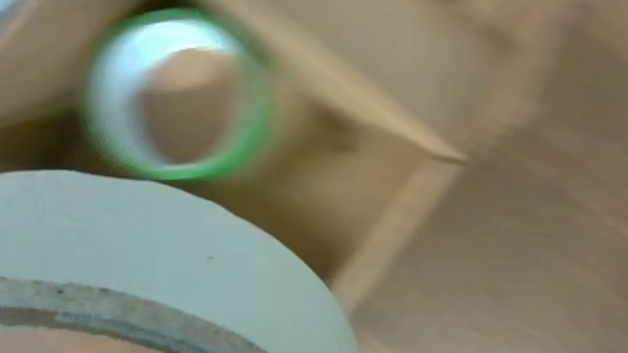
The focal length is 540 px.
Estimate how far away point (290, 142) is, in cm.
33.6
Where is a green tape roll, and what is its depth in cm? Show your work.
Location: (169, 32)
Edges: (85, 94), (271, 94)
Apparent span = 271 - 85 = 186 px
Real span ≈ 10.5 cm
Depth = focal length · real span / apparent span = 540 · 10.5 / 186 = 30.5 cm
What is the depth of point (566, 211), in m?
0.340
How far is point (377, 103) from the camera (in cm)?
24.0
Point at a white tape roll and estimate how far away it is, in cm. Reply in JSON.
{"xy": [81, 253], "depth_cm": 6.2}
